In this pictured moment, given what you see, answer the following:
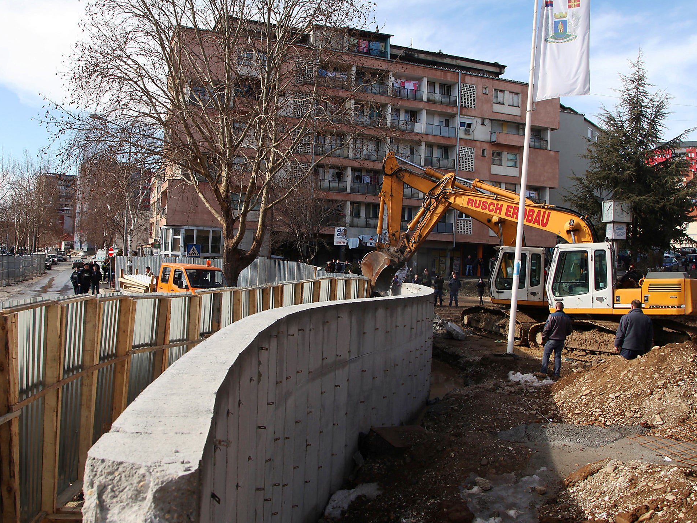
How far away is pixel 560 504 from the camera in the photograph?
535 cm

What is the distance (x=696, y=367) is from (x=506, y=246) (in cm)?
944

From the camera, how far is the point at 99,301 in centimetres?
537

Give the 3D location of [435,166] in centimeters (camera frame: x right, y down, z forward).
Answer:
(723, -794, 4948)

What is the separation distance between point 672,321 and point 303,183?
63.4ft

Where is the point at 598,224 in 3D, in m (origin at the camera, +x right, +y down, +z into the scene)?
(17.47, -2.62, 41.55)

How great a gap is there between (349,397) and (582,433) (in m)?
2.94

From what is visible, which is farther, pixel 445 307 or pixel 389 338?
pixel 445 307

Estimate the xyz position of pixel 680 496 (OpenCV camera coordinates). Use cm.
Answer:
(260, 184, 463)

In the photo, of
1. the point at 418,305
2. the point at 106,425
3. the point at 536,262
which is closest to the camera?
the point at 106,425

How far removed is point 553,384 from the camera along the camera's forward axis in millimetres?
10554

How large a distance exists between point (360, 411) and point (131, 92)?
43.1 feet

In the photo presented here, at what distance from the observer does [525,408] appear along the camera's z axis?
920 centimetres

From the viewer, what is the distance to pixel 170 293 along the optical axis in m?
6.76

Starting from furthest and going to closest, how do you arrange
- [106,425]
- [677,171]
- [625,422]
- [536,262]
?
[677,171] > [536,262] > [625,422] > [106,425]

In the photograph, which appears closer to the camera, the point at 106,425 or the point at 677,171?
the point at 106,425

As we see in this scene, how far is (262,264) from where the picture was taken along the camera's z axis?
27.7m

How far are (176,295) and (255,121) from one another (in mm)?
11230

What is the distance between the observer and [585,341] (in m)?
15.2

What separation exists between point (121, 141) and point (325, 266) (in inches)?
784

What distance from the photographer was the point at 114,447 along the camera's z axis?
2189 millimetres

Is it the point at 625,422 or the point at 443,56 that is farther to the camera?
the point at 443,56

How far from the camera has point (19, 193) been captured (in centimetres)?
5051
